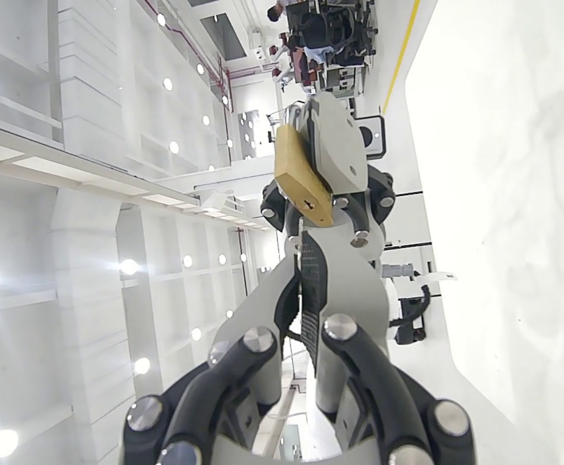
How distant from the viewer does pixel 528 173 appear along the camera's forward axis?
0.313 meters

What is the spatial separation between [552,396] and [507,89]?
12.78 inches

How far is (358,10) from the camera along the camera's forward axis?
4526 millimetres

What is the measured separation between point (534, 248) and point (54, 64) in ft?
15.827

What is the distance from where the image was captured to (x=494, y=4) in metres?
0.327

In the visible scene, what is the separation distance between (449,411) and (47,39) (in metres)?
5.064

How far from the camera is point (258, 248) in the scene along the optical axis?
744.6 centimetres

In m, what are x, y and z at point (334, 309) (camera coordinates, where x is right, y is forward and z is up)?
(0.018, 0.108, -0.026)

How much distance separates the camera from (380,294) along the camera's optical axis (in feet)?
0.372

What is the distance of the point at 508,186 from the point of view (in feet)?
1.154

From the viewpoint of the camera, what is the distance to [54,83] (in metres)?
3.600

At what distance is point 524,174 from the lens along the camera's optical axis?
32.1 cm

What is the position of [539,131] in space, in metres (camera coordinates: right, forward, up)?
(0.237, 0.288, 0.094)

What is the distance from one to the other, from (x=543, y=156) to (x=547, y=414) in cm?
26.9

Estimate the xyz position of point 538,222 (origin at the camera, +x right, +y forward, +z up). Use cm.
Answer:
(25.4, 30.8, 1.1)

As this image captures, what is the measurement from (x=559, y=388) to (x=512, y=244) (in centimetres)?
15.6

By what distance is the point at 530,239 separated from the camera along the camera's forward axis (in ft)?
1.066

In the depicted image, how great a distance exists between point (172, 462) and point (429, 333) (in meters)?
3.162
